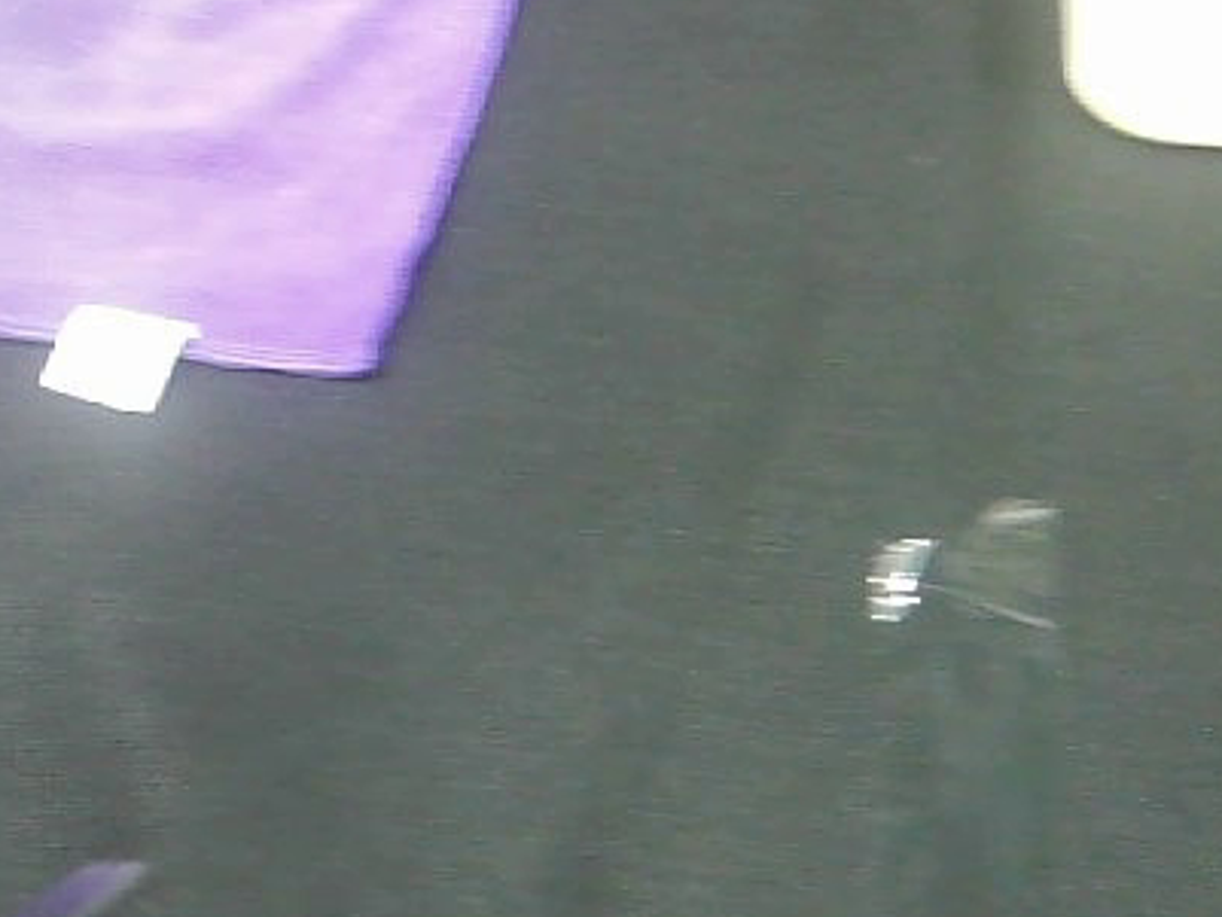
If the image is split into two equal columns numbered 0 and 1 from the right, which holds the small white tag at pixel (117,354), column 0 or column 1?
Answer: column 1
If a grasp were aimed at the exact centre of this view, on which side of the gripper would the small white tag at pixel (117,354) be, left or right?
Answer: left
